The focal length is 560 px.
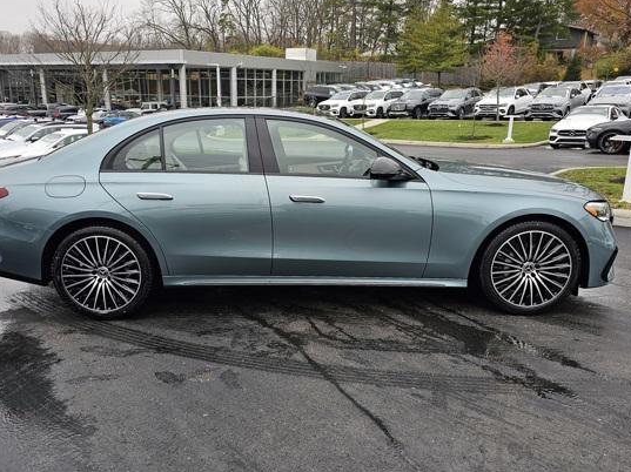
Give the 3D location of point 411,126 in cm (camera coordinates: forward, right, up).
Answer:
(2679, 458, 524)

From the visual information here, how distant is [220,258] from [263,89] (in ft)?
143

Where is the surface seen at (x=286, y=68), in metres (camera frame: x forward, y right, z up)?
(48.08, -2.54, 14.44)

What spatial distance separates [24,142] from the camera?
17014 millimetres

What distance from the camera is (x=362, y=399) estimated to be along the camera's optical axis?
126 inches

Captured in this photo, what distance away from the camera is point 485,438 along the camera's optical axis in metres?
2.86

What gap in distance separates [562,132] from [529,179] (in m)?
15.6

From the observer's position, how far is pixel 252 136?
428 centimetres

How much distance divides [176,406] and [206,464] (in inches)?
22.1

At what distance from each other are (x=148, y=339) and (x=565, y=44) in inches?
2756

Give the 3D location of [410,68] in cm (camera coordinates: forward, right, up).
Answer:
(4960, 839, 1480)

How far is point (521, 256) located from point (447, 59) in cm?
4373

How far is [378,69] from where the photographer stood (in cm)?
6074

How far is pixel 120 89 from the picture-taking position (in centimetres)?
4510

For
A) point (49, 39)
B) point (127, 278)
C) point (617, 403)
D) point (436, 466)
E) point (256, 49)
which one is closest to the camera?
point (436, 466)

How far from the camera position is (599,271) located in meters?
4.43

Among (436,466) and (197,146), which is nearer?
(436,466)

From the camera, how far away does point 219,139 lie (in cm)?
433

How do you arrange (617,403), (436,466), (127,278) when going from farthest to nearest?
(127,278)
(617,403)
(436,466)

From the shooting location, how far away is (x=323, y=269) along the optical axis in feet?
14.1

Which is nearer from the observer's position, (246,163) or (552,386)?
(552,386)

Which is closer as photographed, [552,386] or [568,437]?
[568,437]

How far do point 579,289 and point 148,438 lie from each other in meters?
4.02
